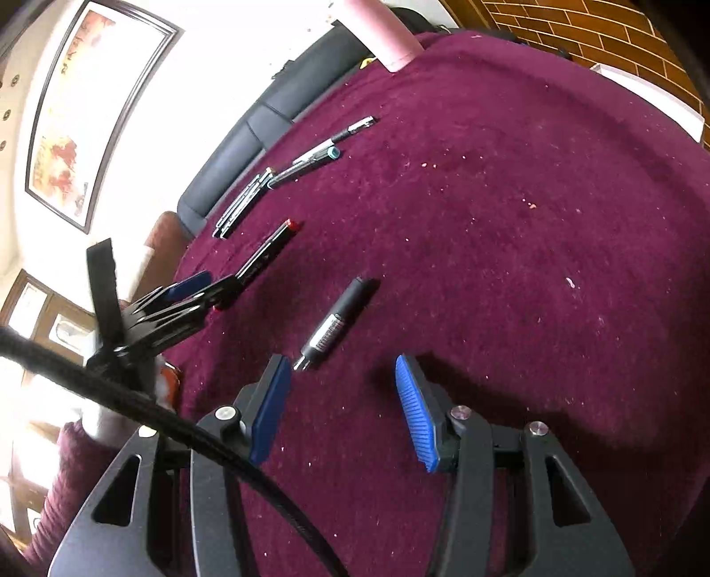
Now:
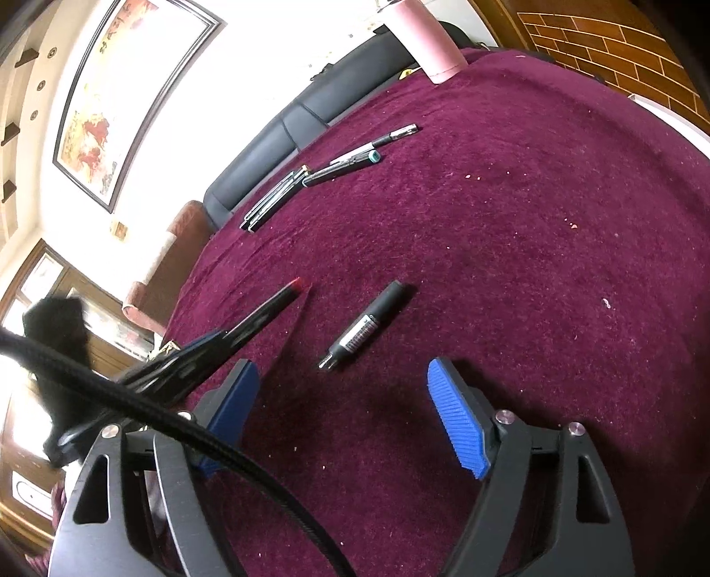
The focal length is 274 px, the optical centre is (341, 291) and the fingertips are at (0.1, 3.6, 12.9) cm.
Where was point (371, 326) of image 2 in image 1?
[338, 325]
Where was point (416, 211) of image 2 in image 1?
[376, 204]
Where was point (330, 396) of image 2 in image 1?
[307, 394]
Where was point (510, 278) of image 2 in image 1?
[469, 264]
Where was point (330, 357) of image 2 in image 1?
[303, 358]
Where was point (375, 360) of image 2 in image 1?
[345, 356]
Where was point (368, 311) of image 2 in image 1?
[335, 310]
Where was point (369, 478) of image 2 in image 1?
[351, 470]
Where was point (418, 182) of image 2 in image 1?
[377, 174]
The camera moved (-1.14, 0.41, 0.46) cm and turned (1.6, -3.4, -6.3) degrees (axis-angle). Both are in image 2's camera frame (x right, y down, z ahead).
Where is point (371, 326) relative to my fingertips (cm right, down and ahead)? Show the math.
Same point in image 1: (338, 325)
Lens distortion: small
With the camera's turn undone = (338, 325) rotated by (-1.6, 3.4, 6.3) degrees = (350, 333)
Disparity in x = 350 - 371 = -21 px
Pixels from centre = 350 - 341 = 9 px
Depth = (focal length * move right - pixels from centre * move ahead) / disparity = (274 * (-1.14) - 9 * 0.46) / (-21) = (-312.36 - 4.14) / (-21) = -316.5 / (-21) = 15.1 cm
Right of the camera = (x - centre x) * depth / focal length = (371 - 341) * 15.1 / 274 = 1.7 cm
Down from the camera = (y - centre y) * depth / focal length = (326 - 291) * 15.1 / 274 = 1.9 cm
From the fingertips = (right, down, depth) - fingertips = (1.7, 1.9, 15.1) - (0.1, 3.6, 12.9) = (1.6, -1.7, 2.2) cm
Would the fingertips close on that exact spot? no
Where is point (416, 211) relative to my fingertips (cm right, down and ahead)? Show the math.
Same point in image 1: (376, 204)
Lens distortion: too large to triangulate
Depth by eye ≈ 19.2 cm
Right of the camera ≈ 5.6 cm
Down from the camera ≈ -6.0 cm
From the fingertips = (right, down, depth) - fingertips = (5.6, -6.0, 19.2) - (0.1, 3.6, 12.9) = (5.5, -9.6, 6.3) cm
Would the fingertips close on that exact spot? no
